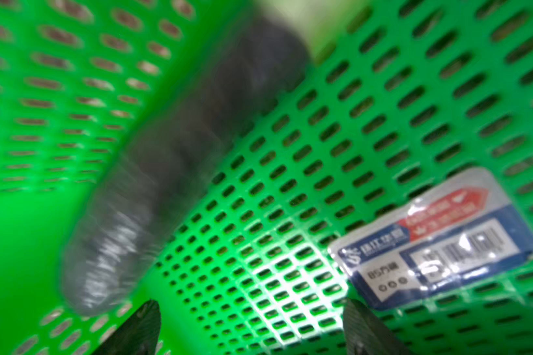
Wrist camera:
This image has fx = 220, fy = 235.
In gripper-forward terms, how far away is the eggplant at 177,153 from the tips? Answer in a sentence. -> Looking down the gripper's axis, the fingertips are behind the eggplant at 177,153 by 0.6 centimeters.
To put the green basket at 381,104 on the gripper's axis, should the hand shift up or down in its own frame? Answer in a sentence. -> In the tool frame, pointing straight at the green basket at 381,104 requires the gripper to move up.
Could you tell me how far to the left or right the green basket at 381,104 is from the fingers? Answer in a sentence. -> Laterally, the green basket at 381,104 lies away from the gripper tips by 4.1 centimeters right.
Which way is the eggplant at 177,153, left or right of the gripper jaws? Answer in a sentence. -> The side of the gripper that the eggplant at 177,153 is on is the left.
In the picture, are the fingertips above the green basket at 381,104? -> No.
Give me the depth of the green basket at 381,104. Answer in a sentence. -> The distance between the lens and the green basket at 381,104 is 6.9 centimeters.
